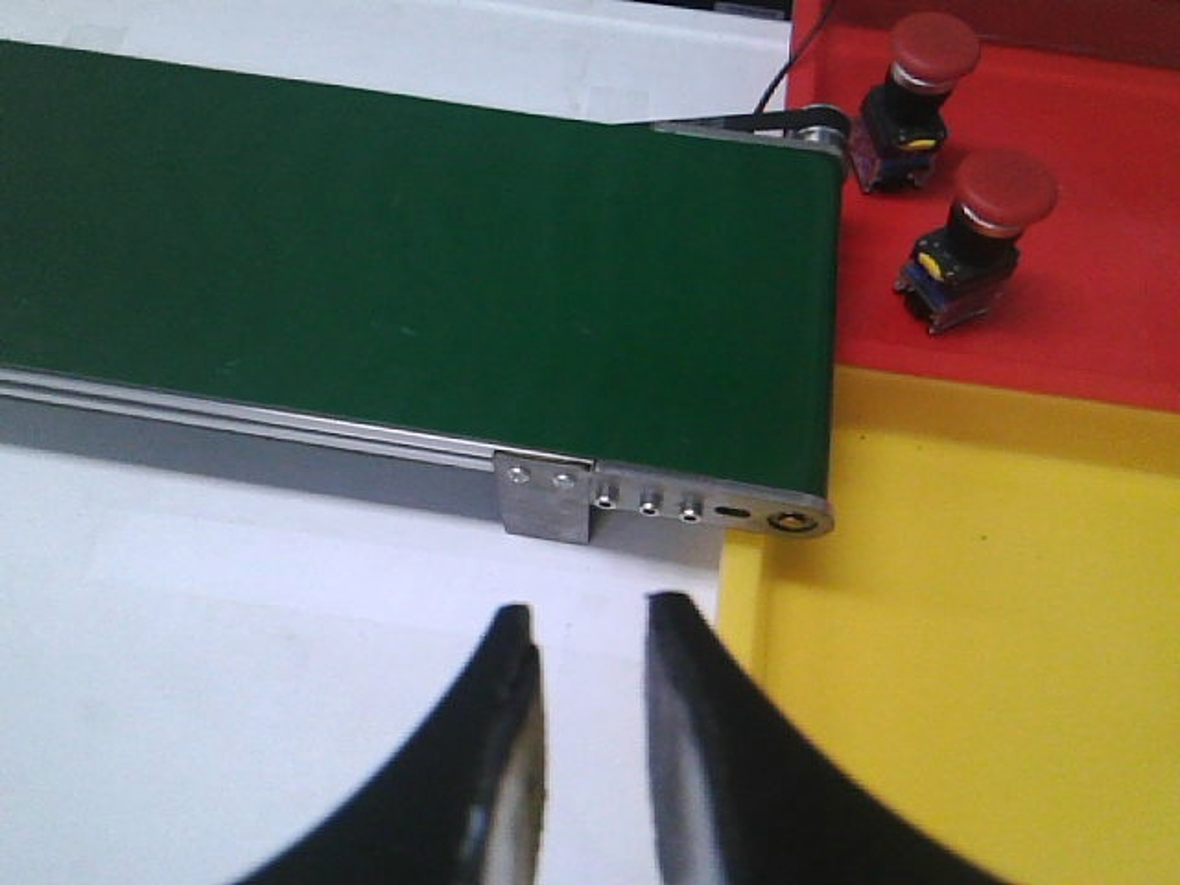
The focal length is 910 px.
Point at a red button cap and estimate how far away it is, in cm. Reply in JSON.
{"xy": [935, 47], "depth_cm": 38.6}
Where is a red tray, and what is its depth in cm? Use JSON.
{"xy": [1083, 323], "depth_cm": 41.1}
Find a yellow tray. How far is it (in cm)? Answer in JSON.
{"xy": [972, 646], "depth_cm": 34.0}
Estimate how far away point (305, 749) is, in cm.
32.3
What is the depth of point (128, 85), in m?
0.373
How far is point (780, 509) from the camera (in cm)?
29.8
